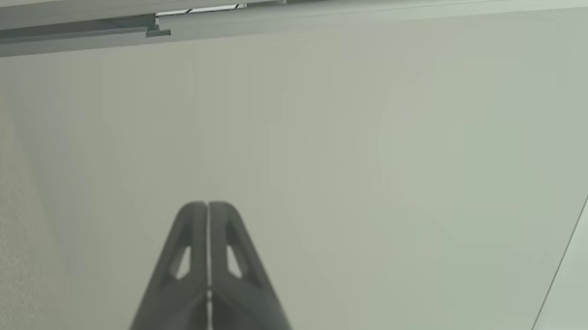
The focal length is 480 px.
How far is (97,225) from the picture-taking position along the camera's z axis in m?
0.75

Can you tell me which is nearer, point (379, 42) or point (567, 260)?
point (379, 42)

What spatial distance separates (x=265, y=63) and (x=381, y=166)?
25.1 cm

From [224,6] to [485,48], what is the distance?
1.182 feet

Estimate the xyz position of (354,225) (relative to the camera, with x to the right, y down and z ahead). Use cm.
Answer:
(9.6, 10.2, 82.5)

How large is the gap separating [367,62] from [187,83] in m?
0.25

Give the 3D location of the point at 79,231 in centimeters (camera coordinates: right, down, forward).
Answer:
(-35.4, 11.3, 74.7)

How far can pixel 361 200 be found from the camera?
80.0 cm

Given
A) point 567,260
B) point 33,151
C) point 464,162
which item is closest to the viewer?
point 33,151

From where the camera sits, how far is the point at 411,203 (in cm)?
81.7

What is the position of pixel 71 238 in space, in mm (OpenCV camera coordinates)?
(-371, 125, 750)

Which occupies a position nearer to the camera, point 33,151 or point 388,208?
point 33,151

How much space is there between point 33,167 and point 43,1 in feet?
0.84

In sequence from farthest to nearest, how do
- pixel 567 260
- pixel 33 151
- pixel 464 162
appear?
pixel 567 260
pixel 464 162
pixel 33 151

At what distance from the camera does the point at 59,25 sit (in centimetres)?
56.9

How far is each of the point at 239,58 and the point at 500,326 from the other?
0.76 metres

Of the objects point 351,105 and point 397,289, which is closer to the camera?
point 351,105

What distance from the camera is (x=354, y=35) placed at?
64.9cm

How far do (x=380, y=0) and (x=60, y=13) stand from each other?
16.41 inches

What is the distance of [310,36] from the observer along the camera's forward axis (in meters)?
0.64

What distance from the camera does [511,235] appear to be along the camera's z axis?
881 mm

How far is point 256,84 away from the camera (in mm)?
666

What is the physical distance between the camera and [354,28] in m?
0.64
